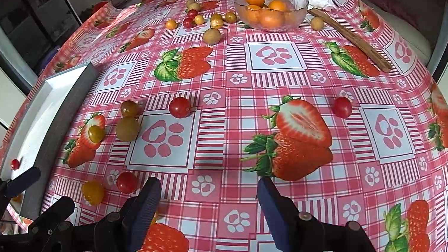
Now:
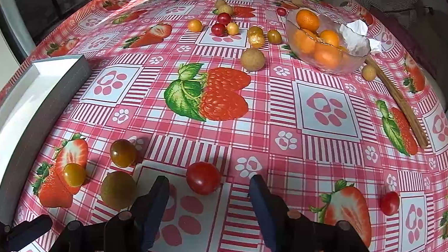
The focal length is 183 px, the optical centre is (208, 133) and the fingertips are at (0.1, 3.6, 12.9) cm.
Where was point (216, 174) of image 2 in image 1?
[187, 103]
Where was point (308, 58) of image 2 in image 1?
[256, 25]
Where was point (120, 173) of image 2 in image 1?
[130, 117]
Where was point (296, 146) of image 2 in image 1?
[246, 81]
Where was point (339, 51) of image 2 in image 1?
[281, 13]
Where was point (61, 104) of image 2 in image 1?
[79, 100]
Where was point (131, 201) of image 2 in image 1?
[137, 136]
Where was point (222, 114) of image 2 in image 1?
[192, 74]
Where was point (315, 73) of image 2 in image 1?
[265, 34]
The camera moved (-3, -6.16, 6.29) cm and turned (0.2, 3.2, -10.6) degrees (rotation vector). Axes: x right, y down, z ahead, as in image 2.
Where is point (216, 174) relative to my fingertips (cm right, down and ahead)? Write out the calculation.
Same point in image 1: (187, 103)
Lens distortion: small
Without the rotation = (187, 103) rotated by (-0.2, -3.2, 10.6) degrees = (183, 99)
Shift in y = 99 - 174 = -75 px
Pixels from centre = 99 - 133 = -34 px
Depth = (focal length * move down - pixels from centre * move ahead) / shift = (183 * (-6.16) - (-34) * 6.29) / (-75) = (-1127.28 - (-213.86)) / (-75) = -913.42 / (-75) = 12.2 cm
Right of the camera = (x - centre x) * depth / focal length = (216 - 208) * 12.2 / 183 = 0.5 cm
Down from the camera = (y - centre y) * depth / focal length = (174 - 133) * 12.2 / 183 = 2.7 cm
From the fingertips = (right, down, depth) - fingertips = (0.5, 2.7, 12.2) - (0.1, 3.6, 12.9) = (0.4, -0.9, -0.7) cm
Between the fingers? maybe
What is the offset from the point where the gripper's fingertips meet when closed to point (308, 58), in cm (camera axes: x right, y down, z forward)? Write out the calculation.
Same point in image 1: (256, 25)
Lens distortion: too large to triangulate
Estimated depth ≈ 18.2 cm
Right of the camera ≈ 12.0 cm
Down from the camera ≈ -9.0 cm
From the fingertips = (right, down, depth) - fingertips = (12.0, -9.0, 18.2) - (0.1, 3.6, 12.9) = (11.9, -12.6, 5.3) cm
Between the fingers? no
